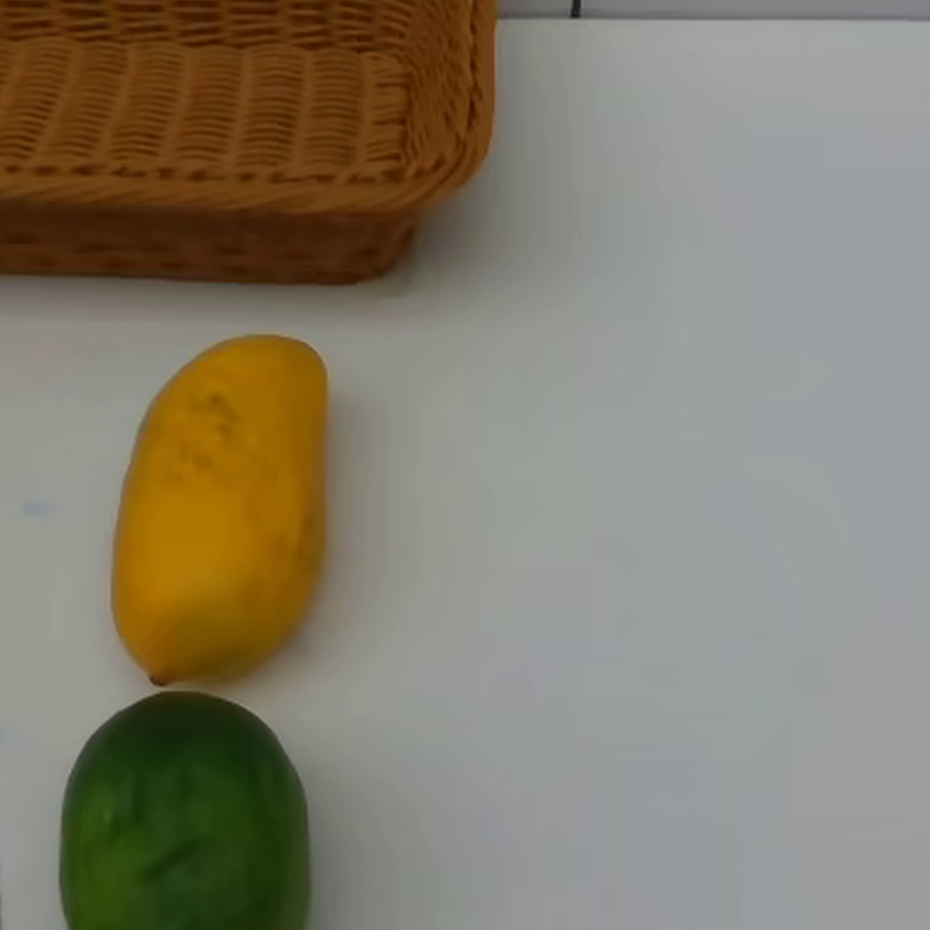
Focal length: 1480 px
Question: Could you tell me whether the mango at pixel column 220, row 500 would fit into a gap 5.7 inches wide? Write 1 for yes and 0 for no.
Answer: 1

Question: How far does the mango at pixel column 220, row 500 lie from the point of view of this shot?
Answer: roughly 16.0 inches

